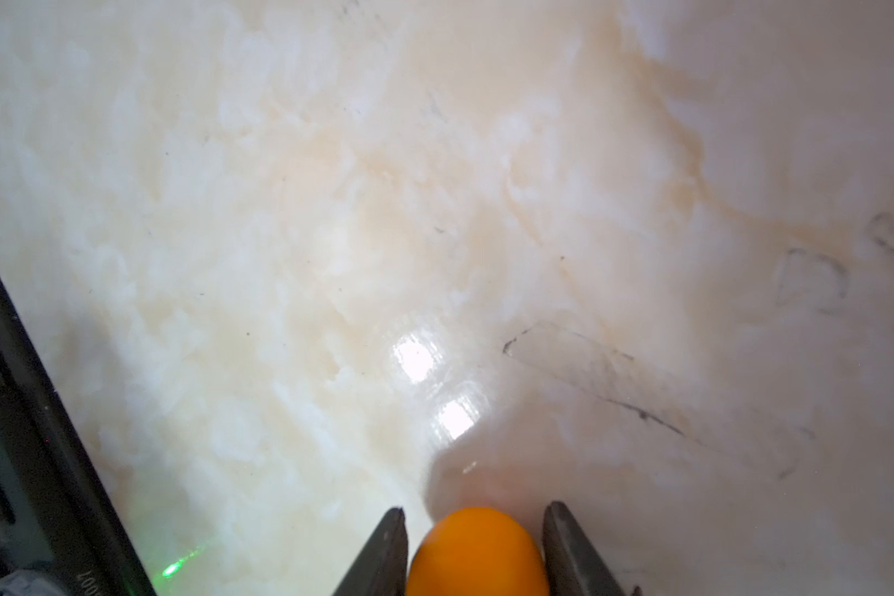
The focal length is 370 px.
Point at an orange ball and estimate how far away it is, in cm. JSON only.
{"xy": [476, 592], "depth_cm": 7.8}
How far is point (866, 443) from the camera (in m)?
0.078
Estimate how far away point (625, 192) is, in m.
0.089
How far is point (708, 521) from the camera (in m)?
0.087
